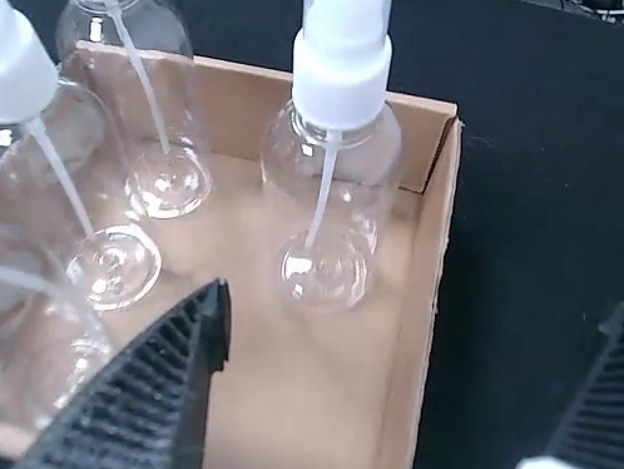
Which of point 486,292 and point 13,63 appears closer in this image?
point 13,63

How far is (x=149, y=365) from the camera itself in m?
0.10

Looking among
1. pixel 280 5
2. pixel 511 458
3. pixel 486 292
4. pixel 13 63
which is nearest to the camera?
pixel 13 63

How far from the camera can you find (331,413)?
204 mm

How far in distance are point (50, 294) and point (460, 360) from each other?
0.478 feet

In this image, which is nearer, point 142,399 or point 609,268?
point 142,399

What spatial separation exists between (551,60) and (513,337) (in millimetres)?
154

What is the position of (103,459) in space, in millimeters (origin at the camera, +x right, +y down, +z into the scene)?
(-31, 33, 84)

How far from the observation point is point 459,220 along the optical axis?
0.25m

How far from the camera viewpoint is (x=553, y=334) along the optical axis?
0.729 ft

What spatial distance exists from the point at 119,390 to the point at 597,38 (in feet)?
0.99

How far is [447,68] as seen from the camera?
11.47 inches

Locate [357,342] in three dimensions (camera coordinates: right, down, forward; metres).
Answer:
(0.017, 0.041, 0.216)

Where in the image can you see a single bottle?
(331, 168)

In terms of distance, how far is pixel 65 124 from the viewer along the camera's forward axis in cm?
14.6

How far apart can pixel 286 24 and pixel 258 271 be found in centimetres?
15.0

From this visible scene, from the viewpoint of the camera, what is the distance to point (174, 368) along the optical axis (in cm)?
10.3

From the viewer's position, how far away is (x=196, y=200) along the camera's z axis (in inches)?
9.38
